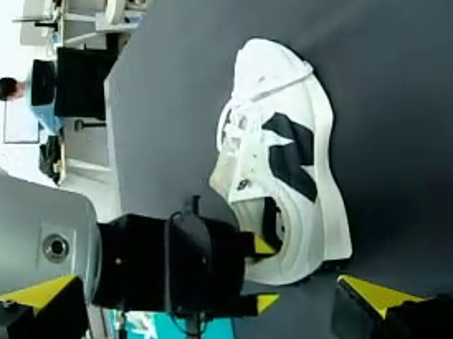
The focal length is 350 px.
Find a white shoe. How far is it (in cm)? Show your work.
Pixel: (276, 118)
Edge pixels: (215, 169), (328, 153)
Span in the image = √((328 − 215)² + (169 − 153)²) = 114 px
Real span ≈ 12.4 cm
Depth = focal length × real span / span in the image = 350 × 12.4 / 114 = 38.1 cm
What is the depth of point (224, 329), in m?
0.55
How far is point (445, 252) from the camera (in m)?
0.25
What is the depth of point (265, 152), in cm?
34.7
